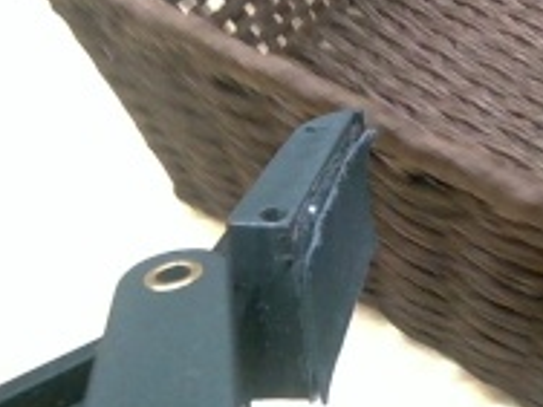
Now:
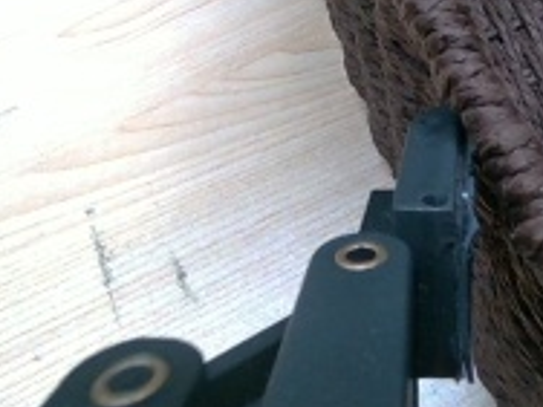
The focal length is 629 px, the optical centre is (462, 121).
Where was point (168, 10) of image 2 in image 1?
hidden
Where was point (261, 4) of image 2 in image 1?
hidden
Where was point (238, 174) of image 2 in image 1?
hidden
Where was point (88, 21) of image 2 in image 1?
hidden
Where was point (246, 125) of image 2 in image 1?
hidden
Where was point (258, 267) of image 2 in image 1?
hidden
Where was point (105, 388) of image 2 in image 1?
on the gripper
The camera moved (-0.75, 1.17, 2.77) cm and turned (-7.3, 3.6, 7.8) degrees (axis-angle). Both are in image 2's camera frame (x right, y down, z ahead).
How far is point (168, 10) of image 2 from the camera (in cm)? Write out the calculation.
Same point in image 1: hidden, so can't triangulate
Depth by eye ≈ 25.1 cm
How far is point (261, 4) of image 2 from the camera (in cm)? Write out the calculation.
Same point in image 1: hidden, so can't triangulate
Depth by eye ≈ 25.1 cm
